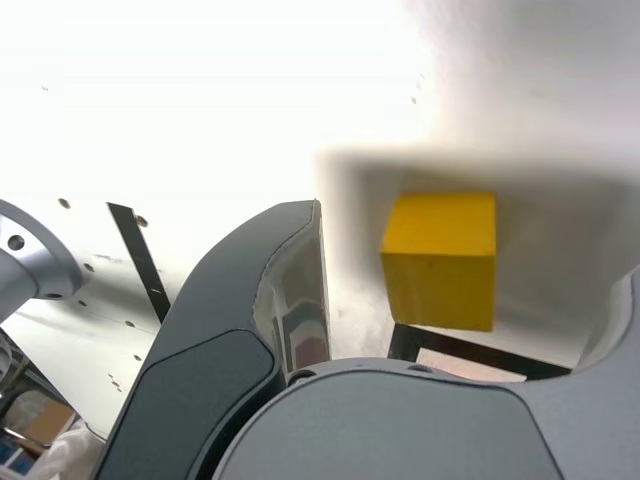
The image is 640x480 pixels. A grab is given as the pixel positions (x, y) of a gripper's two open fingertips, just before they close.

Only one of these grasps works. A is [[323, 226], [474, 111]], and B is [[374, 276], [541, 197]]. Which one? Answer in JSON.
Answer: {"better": "B", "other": "slips"}

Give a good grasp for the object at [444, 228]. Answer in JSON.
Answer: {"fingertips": [[374, 241], [525, 246]]}

